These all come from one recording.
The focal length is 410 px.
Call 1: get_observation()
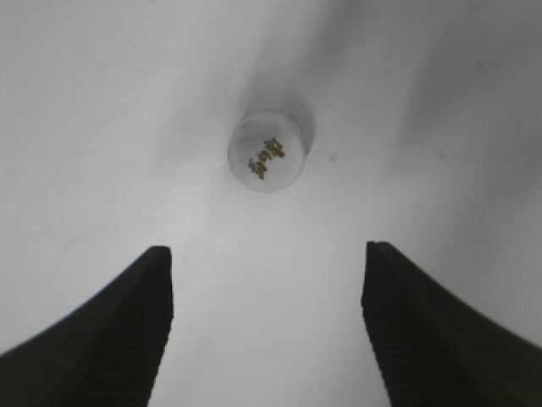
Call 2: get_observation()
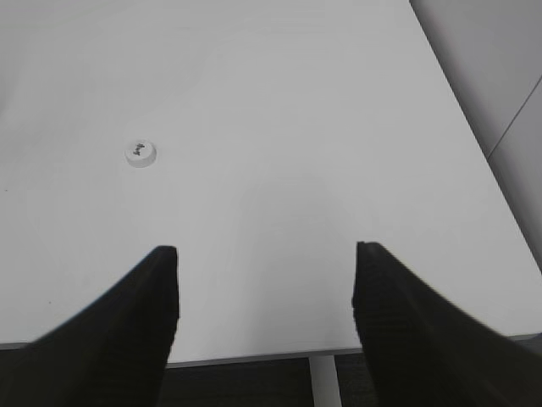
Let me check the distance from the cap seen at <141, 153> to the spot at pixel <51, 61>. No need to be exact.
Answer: 214 millimeters
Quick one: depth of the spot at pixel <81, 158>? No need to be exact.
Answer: 451 millimeters
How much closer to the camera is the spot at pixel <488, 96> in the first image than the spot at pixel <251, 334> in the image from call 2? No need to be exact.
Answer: 214 millimeters
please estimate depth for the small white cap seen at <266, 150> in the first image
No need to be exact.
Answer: 141 millimeters
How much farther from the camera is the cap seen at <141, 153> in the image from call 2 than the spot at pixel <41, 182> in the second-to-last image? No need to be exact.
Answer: 273 millimeters
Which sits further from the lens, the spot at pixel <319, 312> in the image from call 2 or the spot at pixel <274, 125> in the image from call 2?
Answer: The spot at pixel <274, 125> in the image from call 2
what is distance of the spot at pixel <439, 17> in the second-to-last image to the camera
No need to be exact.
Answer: 132 millimeters
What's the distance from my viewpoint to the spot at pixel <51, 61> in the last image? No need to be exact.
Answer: 540 millimeters
